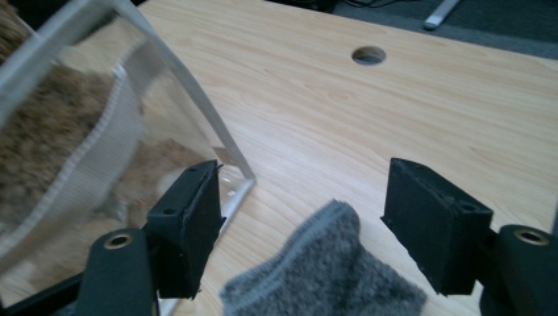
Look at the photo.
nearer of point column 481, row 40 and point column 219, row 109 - point column 219, row 109
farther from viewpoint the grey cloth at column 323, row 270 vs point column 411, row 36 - point column 411, row 36
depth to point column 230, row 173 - 33.2 cm
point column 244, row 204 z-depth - 30.6 cm
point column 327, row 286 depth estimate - 21.3 cm
